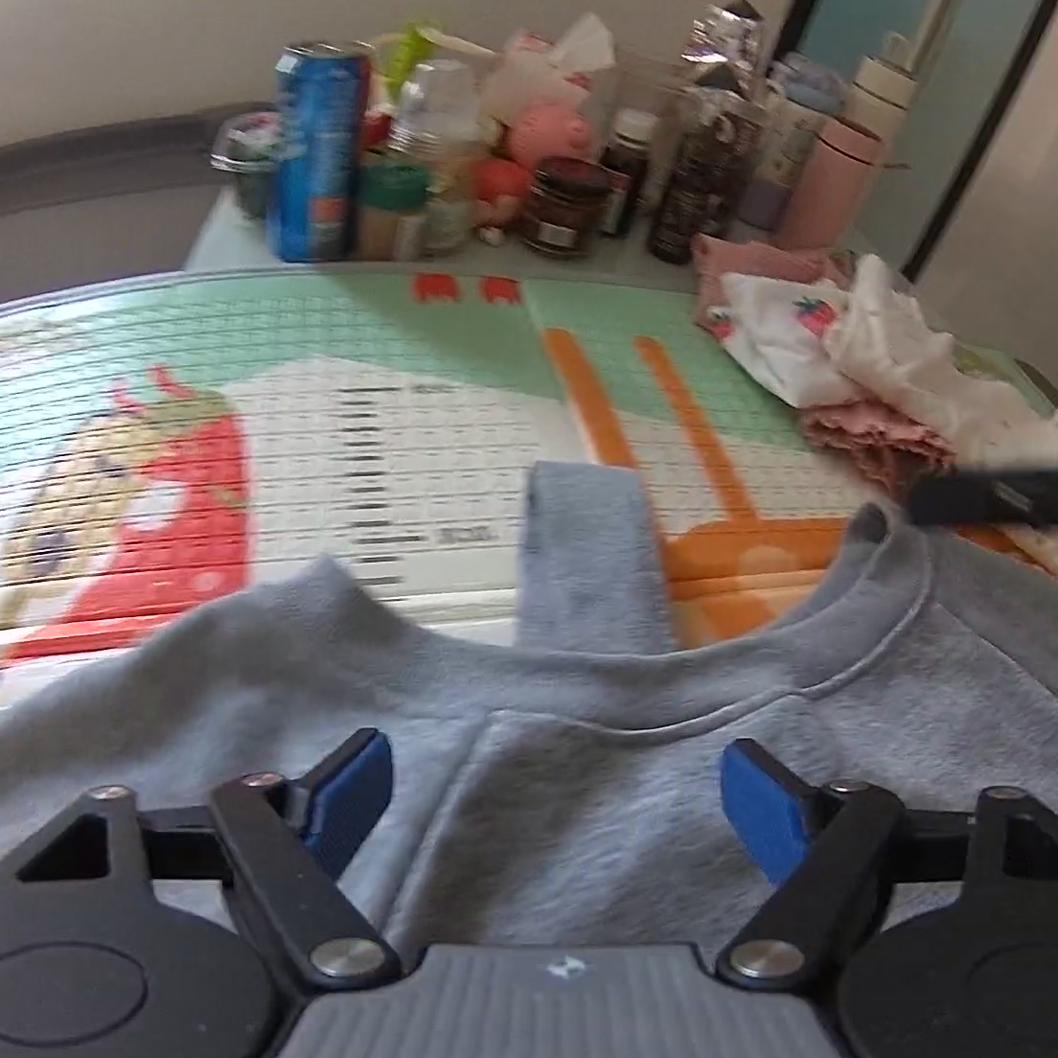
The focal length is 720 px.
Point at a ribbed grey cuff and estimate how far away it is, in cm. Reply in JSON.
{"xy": [587, 549], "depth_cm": 32.5}
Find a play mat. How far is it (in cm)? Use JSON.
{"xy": [388, 432], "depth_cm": 37.8}
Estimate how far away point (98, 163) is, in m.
0.87
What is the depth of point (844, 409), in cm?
45.3
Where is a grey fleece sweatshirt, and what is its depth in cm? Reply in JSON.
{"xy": [609, 798], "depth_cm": 24.7}
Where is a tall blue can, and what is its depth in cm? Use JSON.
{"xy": [315, 154], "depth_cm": 40.8}
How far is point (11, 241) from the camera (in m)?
0.89
